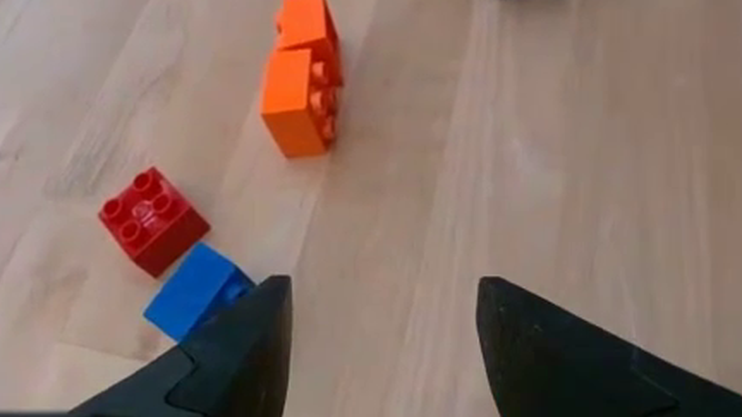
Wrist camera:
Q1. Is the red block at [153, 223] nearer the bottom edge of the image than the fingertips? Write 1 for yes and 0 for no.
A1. 0.

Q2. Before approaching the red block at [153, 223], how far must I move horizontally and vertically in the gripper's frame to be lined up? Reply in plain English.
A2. The in-plane displacement from the gripper axis to the red block at [153, 223] amounts to 8.2 cm left and 2.4 cm down.

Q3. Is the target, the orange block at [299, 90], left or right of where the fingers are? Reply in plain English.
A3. Relative to my fingers, the orange block at [299, 90] is on my left.

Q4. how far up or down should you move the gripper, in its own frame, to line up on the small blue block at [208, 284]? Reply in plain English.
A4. The TCP, moving up or down in the end effector's frame to center on the small blue block at [208, 284], needs to go 3.0 cm down.

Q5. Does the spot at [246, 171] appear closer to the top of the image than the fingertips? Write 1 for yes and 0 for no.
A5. 1.

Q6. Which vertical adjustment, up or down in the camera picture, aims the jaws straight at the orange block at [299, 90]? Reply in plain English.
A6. Judging by the wrist camera, the tool tip reaches alignment with the orange block at [299, 90] by moving up.

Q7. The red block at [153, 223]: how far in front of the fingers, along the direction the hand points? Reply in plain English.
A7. The forward distance from the fingertips along the gripper's axis to the red block at [153, 223] is 11.0 cm.

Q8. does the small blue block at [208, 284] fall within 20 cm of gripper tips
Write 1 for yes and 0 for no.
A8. 1

